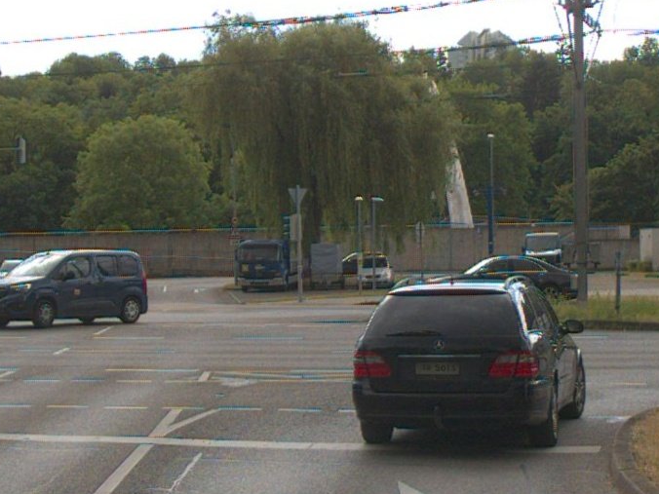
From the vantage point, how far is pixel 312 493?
11289 mm

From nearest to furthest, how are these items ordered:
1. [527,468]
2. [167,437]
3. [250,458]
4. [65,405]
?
[527,468] → [250,458] → [167,437] → [65,405]

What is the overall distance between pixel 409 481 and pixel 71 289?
26281 mm

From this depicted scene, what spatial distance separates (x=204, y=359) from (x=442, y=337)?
1385cm

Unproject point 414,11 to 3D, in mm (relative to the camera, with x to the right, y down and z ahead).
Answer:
(1990, -5236, 36848)

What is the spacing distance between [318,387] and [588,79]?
67.2 feet

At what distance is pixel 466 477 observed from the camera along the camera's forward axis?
40.3ft

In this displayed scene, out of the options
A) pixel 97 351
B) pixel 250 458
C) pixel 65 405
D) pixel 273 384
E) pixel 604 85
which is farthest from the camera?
pixel 604 85

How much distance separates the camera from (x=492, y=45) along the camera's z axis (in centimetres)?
4372

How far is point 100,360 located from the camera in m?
27.1

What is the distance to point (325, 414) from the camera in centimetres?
1749

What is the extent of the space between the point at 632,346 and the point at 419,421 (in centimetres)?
1558

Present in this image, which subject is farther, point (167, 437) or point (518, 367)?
point (167, 437)

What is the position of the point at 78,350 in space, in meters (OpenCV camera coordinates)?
(-4.73, 1.86, 29.53)

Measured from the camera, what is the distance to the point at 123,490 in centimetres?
1144

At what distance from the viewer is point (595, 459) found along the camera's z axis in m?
13.4

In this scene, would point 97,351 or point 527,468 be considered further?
point 97,351

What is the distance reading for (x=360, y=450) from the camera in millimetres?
14117

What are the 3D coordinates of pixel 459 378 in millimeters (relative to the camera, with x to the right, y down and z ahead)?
(1113, 1070, 13472)

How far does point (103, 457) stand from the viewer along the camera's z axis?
13422mm

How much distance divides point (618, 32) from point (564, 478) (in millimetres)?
31973

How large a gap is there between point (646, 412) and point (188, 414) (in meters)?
4.98

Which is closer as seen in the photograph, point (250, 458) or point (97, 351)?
point (250, 458)
